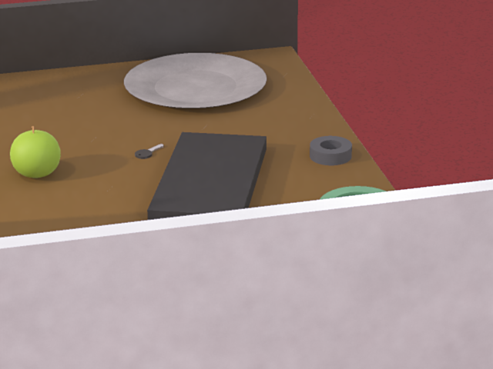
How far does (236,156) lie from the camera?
2.00 m

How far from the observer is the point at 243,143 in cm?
203.9

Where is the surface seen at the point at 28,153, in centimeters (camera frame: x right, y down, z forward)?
(-30.6, -4.4, 195.5)

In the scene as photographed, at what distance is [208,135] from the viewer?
2064 mm

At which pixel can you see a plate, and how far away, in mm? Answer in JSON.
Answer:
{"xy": [195, 80], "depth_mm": 2302}

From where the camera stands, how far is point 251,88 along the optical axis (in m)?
2.25

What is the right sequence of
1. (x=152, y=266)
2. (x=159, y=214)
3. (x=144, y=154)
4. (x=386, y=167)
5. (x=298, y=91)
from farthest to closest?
(x=386, y=167) > (x=298, y=91) > (x=144, y=154) > (x=159, y=214) > (x=152, y=266)

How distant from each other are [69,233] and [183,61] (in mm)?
1118

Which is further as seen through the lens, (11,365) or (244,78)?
(244,78)

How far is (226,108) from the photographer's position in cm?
220.9

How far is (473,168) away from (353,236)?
93.60 inches

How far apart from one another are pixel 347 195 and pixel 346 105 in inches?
84.83

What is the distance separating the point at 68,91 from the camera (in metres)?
2.28

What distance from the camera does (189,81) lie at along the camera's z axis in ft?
7.54

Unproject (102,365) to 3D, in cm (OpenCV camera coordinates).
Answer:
(-13.8, 17.3, 132.6)

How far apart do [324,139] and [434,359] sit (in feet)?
2.26

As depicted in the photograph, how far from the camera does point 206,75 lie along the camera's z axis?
232.0 cm

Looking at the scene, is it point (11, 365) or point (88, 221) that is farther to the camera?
point (88, 221)

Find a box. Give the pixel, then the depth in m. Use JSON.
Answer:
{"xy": [209, 174], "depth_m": 1.948}
